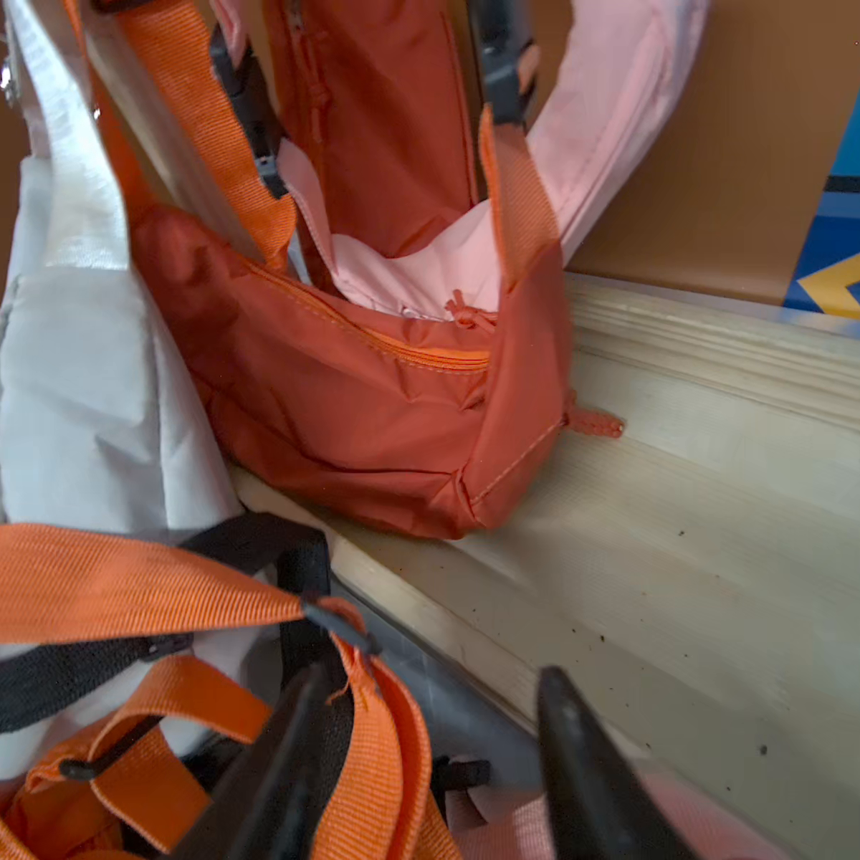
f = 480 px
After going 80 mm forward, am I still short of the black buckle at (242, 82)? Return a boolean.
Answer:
True
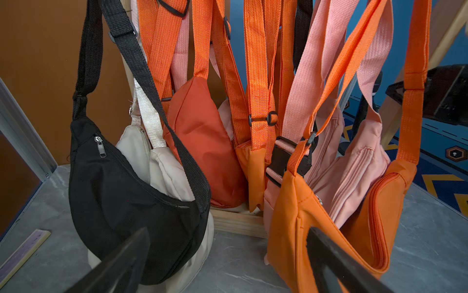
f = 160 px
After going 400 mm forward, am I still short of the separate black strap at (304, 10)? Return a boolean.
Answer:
False
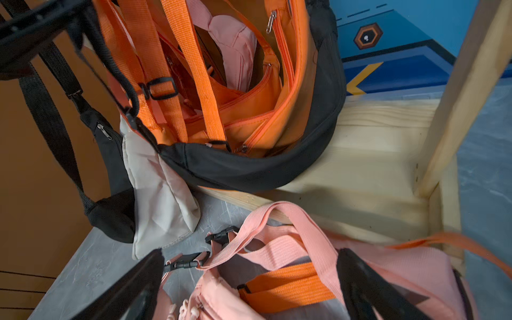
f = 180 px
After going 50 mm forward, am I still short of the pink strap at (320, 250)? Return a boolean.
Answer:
True
